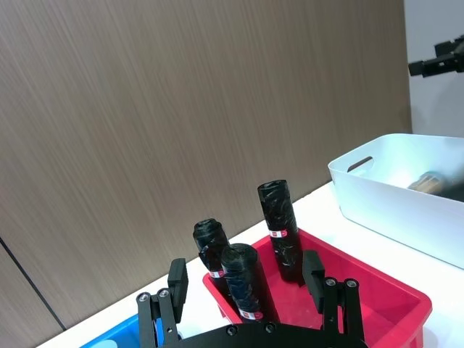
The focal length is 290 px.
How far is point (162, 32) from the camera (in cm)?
49.5
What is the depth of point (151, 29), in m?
0.486
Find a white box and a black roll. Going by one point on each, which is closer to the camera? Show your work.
White box: pixel (424, 221), depth ≈ 40.2 cm
Black roll: pixel (245, 277), depth ≈ 28.7 cm
Comparison: 28.7 < 40.2
Closer to the camera: black roll
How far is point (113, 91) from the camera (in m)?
0.476
